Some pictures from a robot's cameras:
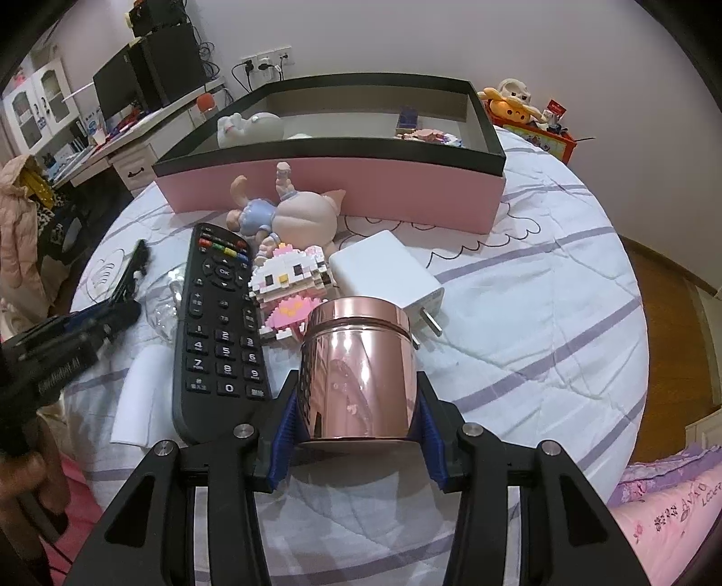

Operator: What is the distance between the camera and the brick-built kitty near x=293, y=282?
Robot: 13.2 centimeters
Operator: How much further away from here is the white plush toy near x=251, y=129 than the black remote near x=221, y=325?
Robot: 9.7 centimeters
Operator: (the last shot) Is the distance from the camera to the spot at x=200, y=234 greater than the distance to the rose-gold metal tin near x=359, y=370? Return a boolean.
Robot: True
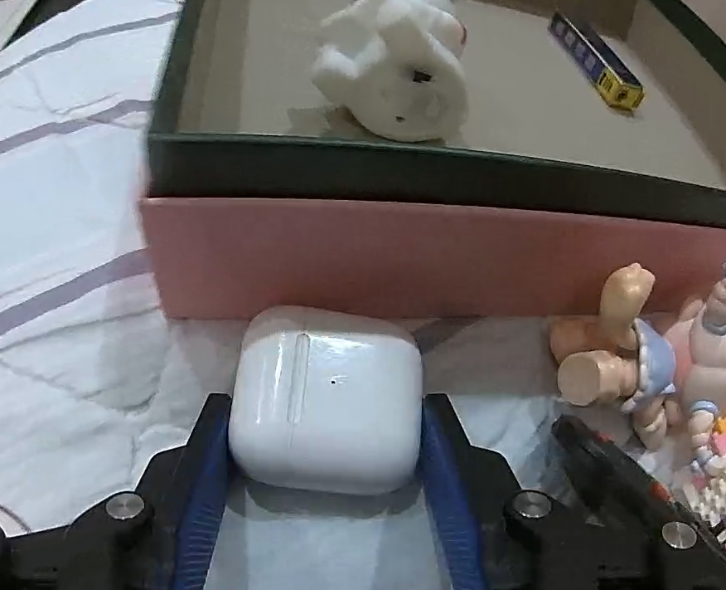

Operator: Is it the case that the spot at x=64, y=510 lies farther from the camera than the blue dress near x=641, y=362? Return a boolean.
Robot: False
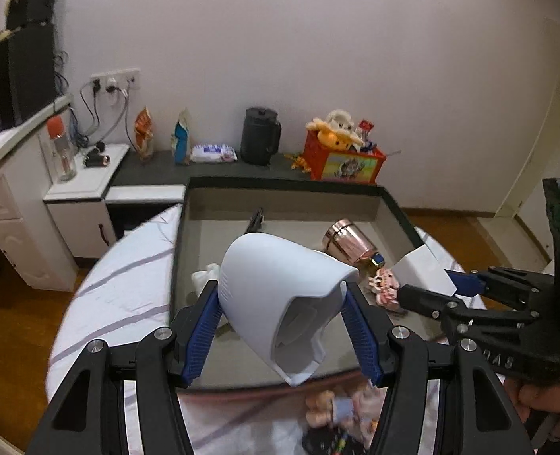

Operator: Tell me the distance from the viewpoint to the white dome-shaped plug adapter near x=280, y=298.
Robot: 8.6 centimeters
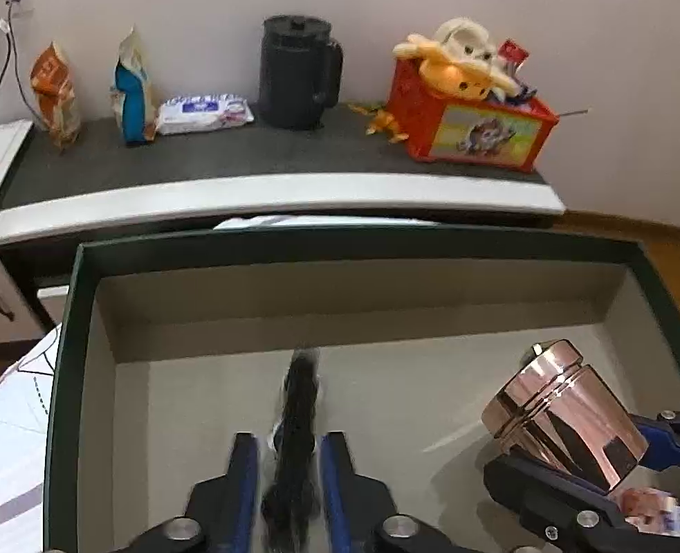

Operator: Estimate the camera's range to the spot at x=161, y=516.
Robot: 12.8 centimeters
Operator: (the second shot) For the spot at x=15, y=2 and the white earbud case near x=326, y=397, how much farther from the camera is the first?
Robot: 53.7 centimeters
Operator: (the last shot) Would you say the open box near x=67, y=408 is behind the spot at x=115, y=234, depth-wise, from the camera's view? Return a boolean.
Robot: False
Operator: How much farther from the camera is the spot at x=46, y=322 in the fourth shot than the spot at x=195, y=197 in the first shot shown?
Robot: 57.8 centimeters
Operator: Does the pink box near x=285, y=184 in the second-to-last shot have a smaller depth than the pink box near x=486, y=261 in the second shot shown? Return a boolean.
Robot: False
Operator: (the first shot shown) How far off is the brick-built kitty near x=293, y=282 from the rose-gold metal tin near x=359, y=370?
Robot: 6.2 centimeters
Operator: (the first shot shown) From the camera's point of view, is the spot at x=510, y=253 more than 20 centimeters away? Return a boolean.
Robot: False
